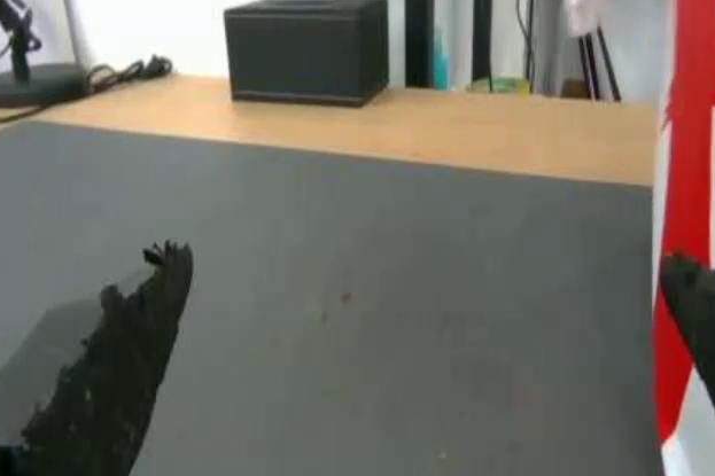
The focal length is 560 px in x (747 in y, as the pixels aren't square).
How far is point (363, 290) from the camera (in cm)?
39.5
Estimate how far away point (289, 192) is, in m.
0.537
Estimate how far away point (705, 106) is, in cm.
18.3
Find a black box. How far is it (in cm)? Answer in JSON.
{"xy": [313, 51], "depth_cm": 75.0}
